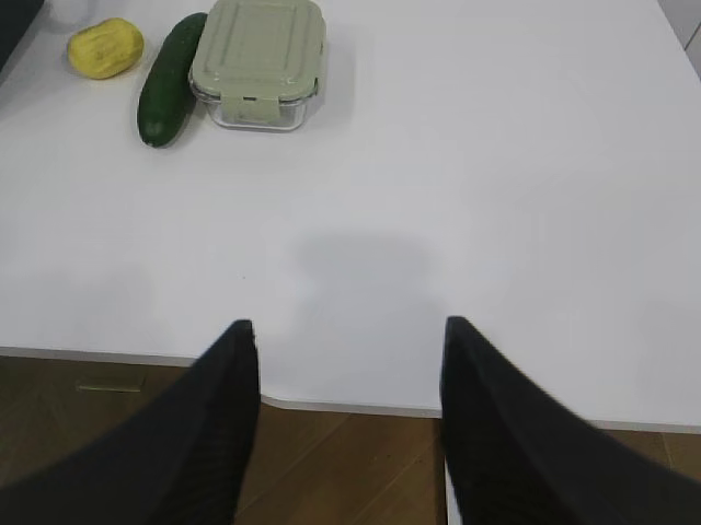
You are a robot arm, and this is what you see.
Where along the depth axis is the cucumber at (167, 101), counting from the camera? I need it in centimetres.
45.3cm.
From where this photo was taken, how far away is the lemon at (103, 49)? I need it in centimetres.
49.1cm.
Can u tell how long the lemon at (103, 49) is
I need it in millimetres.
67mm.
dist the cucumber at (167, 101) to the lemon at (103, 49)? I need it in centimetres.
9.8cm.
